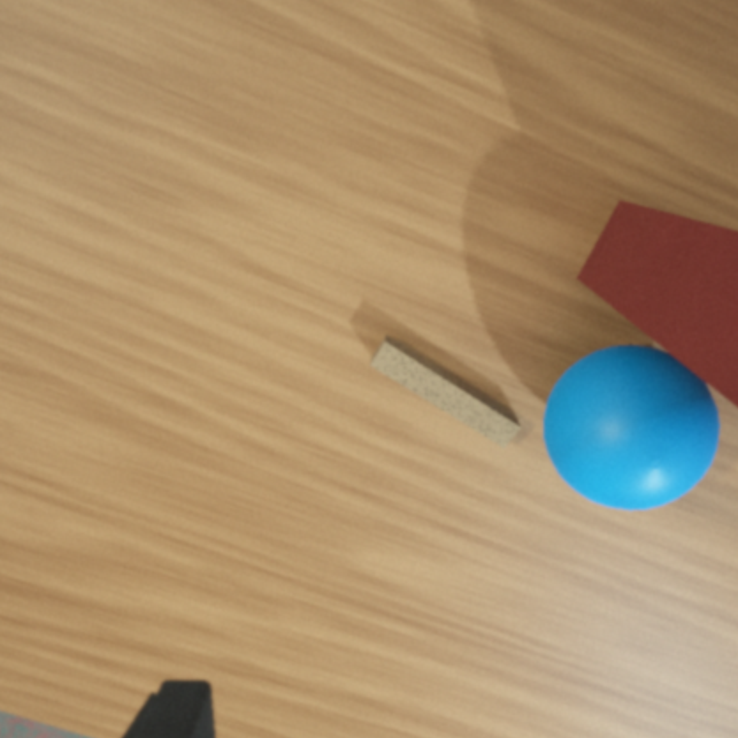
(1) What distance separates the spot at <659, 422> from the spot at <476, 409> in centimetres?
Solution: 6.8
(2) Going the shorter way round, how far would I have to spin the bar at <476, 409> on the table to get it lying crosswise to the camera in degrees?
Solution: 32
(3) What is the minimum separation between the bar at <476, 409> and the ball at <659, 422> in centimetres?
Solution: 1.1
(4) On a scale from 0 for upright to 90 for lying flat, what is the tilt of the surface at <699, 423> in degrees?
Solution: 50
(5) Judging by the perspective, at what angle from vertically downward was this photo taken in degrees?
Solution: 19
